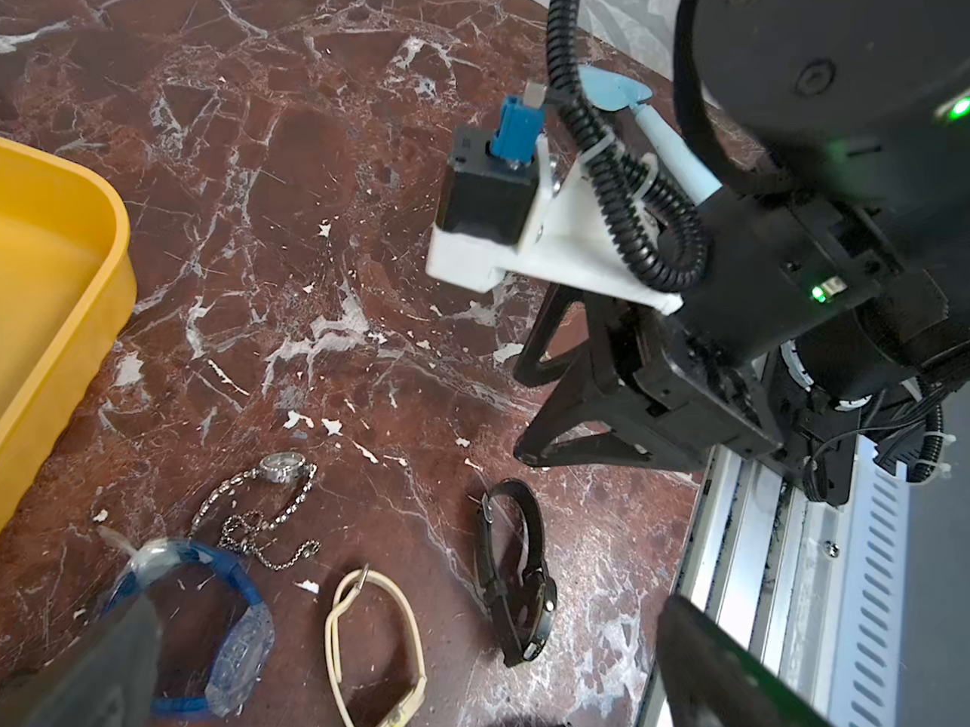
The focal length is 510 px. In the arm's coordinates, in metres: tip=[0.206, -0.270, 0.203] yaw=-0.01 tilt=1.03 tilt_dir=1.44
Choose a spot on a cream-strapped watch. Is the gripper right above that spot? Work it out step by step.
Cream-strapped watch: at (382, 657)
Where the gripper would land: (340, 650)
Error right in the picture ~ 0.021 m
Error up in the picture ~ -0.003 m
Picture right, in the arm's axes = (cos(yaw), sin(yaw)) = (cos(-0.01), sin(-0.01)) = (1.000, -0.010)
Picture up, in the arm's axes = (-sin(yaw), cos(yaw)) = (0.010, 1.000)
Move = error right * picture right + error up * picture up = 0.021 * (1.000, -0.010) + (-0.003) * (0.010, 1.000) = (0.021, -0.003) m
Target = tip + move = (0.206, -0.270) + (0.021, -0.003) = (0.227, -0.273) m
Length of the move = sqrt(0.021**2 + (-0.003)**2) = 0.021 m
Lined up (within 0.02 m)? 0.021 >= 0.02, so no
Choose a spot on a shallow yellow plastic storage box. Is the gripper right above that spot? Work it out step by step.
Shallow yellow plastic storage box: at (59, 390)
Where the gripper would land: (340, 650)
Error right in the picture ~ -0.148 m
Error up in the picture ~ 0.103 m
Picture right, in the arm's axes = (cos(yaw), sin(yaw)) = (cos(-0.01), sin(-0.01)) = (1.000, -0.010)
Picture up, in the arm's axes = (-sin(yaw), cos(yaw)) = (0.010, 1.000)
Move = error right * picture right + error up * picture up = -0.148 * (1.000, -0.010) + 0.103 * (0.010, 1.000) = (-0.147, 0.104) m
Target = tip + move = (0.206, -0.270) + (-0.147, 0.104) = (0.059, -0.166) m
Length of the move = sqrt((-0.147)**2 + 0.104**2) = 0.180 m
Lined up (within 0.02 m)? 0.180 >= 0.02, so no
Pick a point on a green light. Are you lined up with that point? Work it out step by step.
Green light: at (960, 108)
Where the gripper would land: (340, 650)
Error right in the picture ~ 0.082 m
Error up in the picture ~ 0.070 m
Picture right, in the arm's axes = (cos(yaw), sin(yaw)) = (cos(-0.01), sin(-0.01)) = (1.000, -0.010)
Picture up, in the arm's axes = (-sin(yaw), cos(yaw)) = (0.010, 1.000)
Move = error right * picture right + error up * picture up = 0.082 * (1.000, -0.010) + 0.070 * (0.010, 1.000) = (0.083, 0.069) m
Target = tip + move = (0.206, -0.270) + (0.083, 0.069) = (0.289, -0.201) m
Length of the move = sqrt(0.083**2 + 0.069**2) = 0.108 m
Lined up (within 0.02 m)? 0.108 >= 0.02, so no
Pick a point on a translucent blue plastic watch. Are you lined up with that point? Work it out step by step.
Translucent blue plastic watch: at (239, 647)
Where the gripper would land: (340, 650)
Error right in the picture ~ -0.046 m
Error up in the picture ~ 0.000 m
Picture right, in the arm's axes = (cos(yaw), sin(yaw)) = (cos(-0.01), sin(-0.01)) = (1.000, -0.010)
Picture up, in the arm's axes = (-sin(yaw), cos(yaw)) = (0.010, 1.000)
Move = error right * picture right + error up * picture up = -0.046 * (1.000, -0.010) + 0.000 * (0.010, 1.000) = (-0.046, 0.000) m
Target = tip + move = (0.206, -0.270) + (-0.046, 0.000) = (0.160, -0.270) m
Length of the move = sqrt((-0.046)**2 + 0.000**2) = 0.046 m
Lined up (within 0.02 m)? 0.046 >= 0.02, so no
